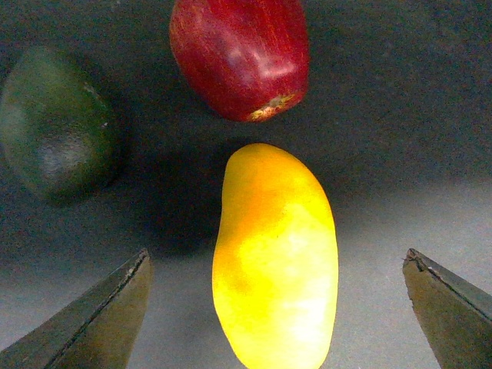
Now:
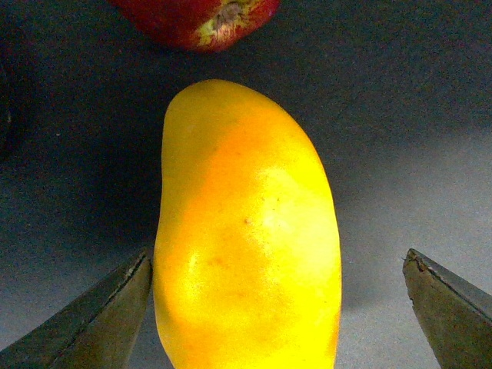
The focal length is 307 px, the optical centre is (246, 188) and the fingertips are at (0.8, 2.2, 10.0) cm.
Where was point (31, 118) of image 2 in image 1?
[129, 156]
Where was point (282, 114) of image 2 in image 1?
[303, 170]
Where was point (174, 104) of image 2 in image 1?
[233, 159]
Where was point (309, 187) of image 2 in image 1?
[318, 218]
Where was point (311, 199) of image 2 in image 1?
[319, 226]
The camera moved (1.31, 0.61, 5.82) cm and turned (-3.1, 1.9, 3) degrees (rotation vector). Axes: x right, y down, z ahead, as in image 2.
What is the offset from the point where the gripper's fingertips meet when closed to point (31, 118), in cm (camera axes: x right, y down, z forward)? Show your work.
Match in image 1: (129, 156)
Lens distortion: small
Without the rotation = (129, 156) rotated by (3.1, -1.9, -3) degrees = (114, 145)
Parallax in x = 114 - 31 = 83 px
Pixels from centre = 114 - 246 = -132 px
Depth = (focal length × move right - pixels from centre × move ahead) / parallax = (307 × 1.31 - (-132) × 5.82) / 83 = (402.17 - (-768.24)) / 83 = 1170.41 / 83 = 14.1 cm
Right of the camera ≈ -10.0 cm
Down from the camera ≈ -3.3 cm
Offset = (right, down, depth) - fingertips = (-10.0, -3.3, 14.1) - (0.8, 2.2, 10.0) = (-10.8, -5.5, 4.1) cm
Would the fingertips close on that exact spot? no
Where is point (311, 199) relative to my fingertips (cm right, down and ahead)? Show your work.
Match in image 1: (319, 226)
Lens distortion: small
Without the rotation = (319, 226) rotated by (3.1, -1.9, -3) degrees = (309, 205)
Parallax in y = 205 - 199 = 6 px, too small to triangulate
Depth by eye ≈ 8.5 cm
Right of the camera = (x - centre x) × depth / focal length = (311 - 246) × 8.5 / 307 = 1.8 cm
Down from the camera = (y - centre y) × depth / focal length = (199 - 188) × 8.5 / 307 = 0.3 cm
Offset = (right, down, depth) - fingertips = (1.8, 0.3, 8.5) - (0.8, 2.2, 10.0) = (1.0, -1.9, -1.5) cm
Would the fingertips close on that exact spot? no
